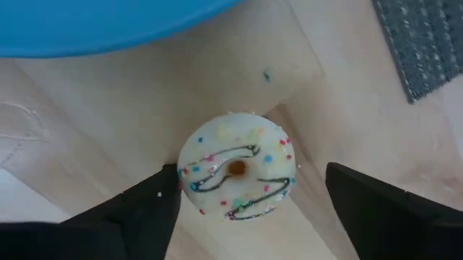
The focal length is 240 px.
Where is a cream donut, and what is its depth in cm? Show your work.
Pixel: (236, 163)
Opposite edges: (181, 182), (293, 151)
Span in pixels = sqrt((293 - 181)^2 + (182 - 151)^2) = 116 px
Physical span ≈ 4.7 cm
Depth = focal length * physical span / span in pixels = 240 * 4.7 / 116 = 9.7 cm
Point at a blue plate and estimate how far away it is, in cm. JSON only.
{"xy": [52, 28], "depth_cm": 6.2}
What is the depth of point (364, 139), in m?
0.10
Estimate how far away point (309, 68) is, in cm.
9.0
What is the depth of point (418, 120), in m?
0.10
